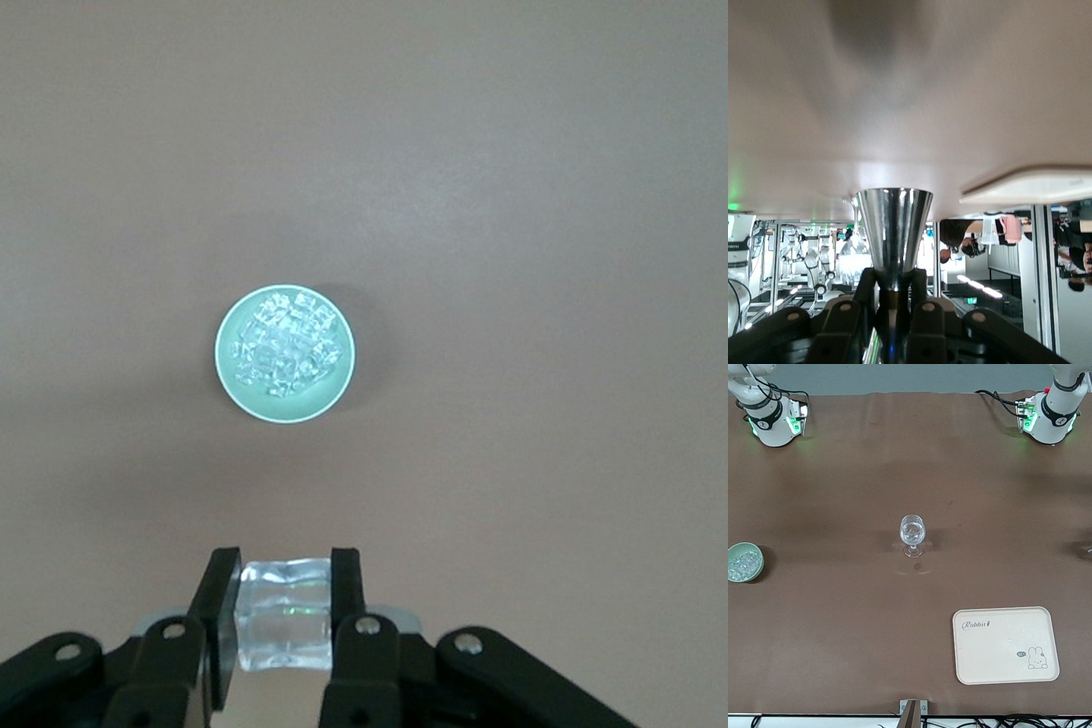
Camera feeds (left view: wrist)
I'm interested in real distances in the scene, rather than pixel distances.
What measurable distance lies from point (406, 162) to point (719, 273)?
13.32 inches

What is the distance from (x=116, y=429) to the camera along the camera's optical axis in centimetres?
61.3

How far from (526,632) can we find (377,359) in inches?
14.04

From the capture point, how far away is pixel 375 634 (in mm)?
114

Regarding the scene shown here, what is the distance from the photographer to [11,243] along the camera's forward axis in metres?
0.58

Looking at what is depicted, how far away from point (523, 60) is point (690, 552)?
1.806 feet

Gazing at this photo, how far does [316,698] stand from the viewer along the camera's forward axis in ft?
2.21

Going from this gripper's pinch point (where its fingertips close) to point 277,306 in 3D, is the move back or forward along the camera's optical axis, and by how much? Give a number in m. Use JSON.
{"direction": "forward", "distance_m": 0.413}

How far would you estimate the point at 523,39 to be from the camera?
57.6 cm

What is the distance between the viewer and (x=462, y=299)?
2.005ft

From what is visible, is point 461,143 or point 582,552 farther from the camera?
point 582,552

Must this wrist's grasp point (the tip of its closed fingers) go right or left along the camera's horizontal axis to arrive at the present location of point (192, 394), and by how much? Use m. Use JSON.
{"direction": "left", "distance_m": 0.161}

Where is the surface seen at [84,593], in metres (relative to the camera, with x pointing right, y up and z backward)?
(-0.317, -0.261, -0.640)

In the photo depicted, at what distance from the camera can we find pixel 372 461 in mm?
632

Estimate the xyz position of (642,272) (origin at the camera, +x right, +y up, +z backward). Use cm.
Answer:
(28.2, 9.4, -61.6)

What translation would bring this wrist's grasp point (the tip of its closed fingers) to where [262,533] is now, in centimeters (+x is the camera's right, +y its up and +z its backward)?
(-8.9, -12.6, -47.6)

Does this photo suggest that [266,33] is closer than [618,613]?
Yes

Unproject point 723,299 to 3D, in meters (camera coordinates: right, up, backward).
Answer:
(0.368, 0.066, -0.624)

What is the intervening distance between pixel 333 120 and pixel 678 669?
716mm

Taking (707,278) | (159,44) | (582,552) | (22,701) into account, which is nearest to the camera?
(22,701)

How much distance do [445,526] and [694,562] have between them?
280mm

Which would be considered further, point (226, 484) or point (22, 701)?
point (226, 484)

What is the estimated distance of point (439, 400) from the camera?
62.6cm

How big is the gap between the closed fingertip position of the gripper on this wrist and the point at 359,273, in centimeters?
46.5

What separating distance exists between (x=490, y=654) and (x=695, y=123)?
64.3 cm

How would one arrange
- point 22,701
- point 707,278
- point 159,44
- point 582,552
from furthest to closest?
point 582,552
point 707,278
point 159,44
point 22,701

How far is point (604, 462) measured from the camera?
646 millimetres
